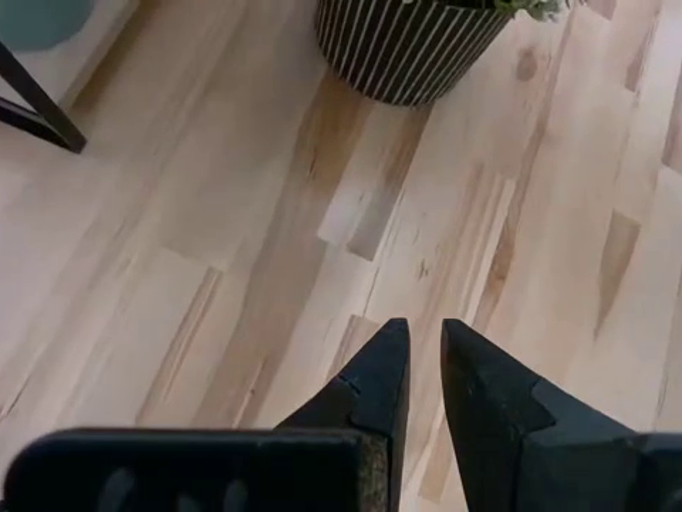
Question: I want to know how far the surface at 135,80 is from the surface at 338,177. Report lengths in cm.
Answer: ~15 cm

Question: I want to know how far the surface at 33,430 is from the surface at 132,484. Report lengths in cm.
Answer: ~30 cm

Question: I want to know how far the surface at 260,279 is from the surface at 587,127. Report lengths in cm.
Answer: ~32 cm

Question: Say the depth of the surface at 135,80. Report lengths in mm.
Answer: ~330 mm

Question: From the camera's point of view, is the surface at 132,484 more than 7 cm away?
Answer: nope

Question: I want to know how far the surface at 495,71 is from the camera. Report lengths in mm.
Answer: ~388 mm

